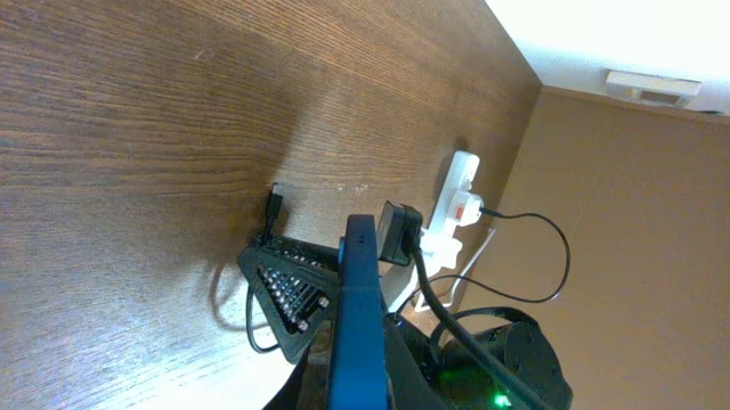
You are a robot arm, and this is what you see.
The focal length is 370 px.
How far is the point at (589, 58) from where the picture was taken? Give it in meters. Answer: About 0.584m.
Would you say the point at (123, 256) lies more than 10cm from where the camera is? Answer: yes
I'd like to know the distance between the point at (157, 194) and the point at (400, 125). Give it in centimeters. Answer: Estimated: 26.9cm.
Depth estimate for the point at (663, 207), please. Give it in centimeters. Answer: Roughly 73.3cm from the viewpoint.
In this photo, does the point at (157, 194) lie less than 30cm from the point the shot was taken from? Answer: yes
